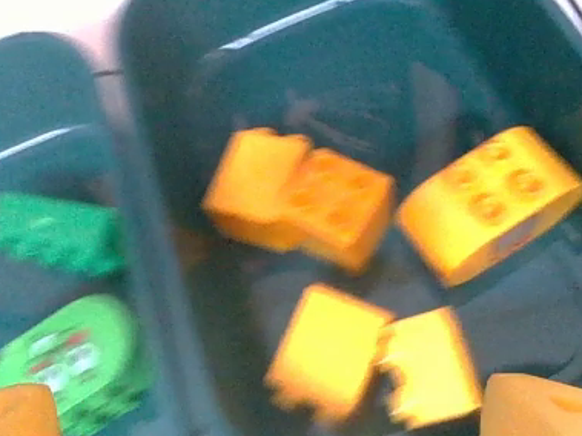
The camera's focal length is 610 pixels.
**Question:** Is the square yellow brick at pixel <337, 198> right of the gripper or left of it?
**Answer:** right

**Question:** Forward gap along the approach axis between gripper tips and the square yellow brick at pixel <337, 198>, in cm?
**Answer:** approximately 13.8 cm

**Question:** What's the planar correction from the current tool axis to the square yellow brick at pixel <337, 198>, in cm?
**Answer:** right: 3.0 cm / down: 3.4 cm

